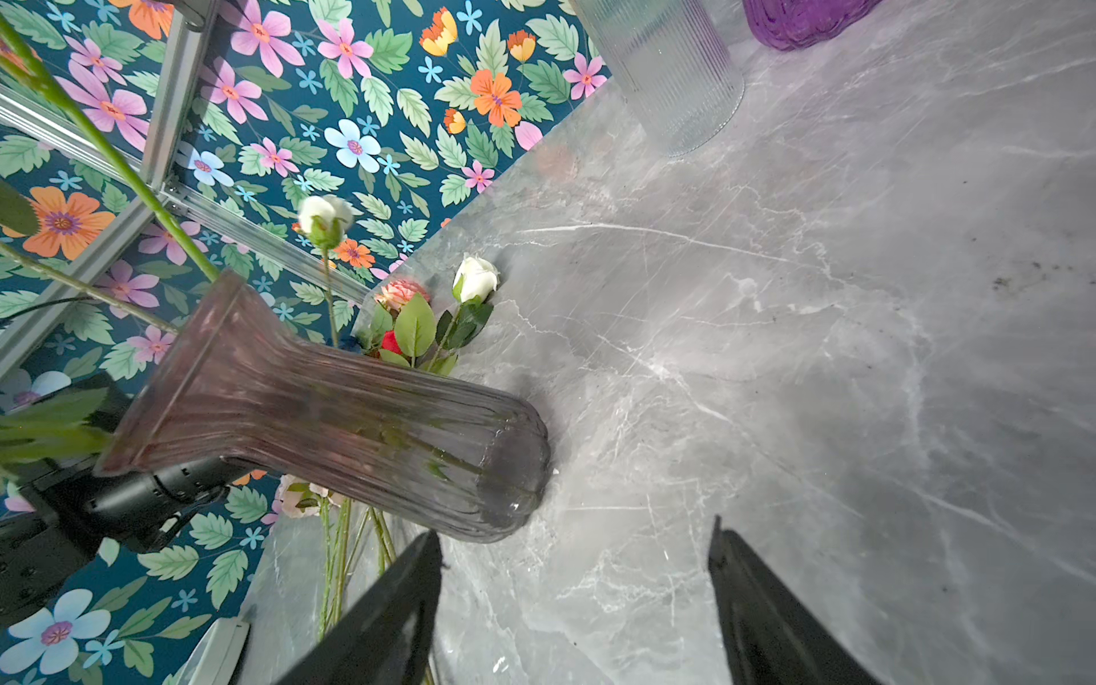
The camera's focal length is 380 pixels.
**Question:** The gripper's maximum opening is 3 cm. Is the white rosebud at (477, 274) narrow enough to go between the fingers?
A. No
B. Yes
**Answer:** A.

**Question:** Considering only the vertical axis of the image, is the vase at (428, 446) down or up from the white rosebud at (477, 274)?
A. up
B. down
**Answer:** B.

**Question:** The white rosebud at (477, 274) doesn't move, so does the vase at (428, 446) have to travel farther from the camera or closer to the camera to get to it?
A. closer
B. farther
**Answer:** B.

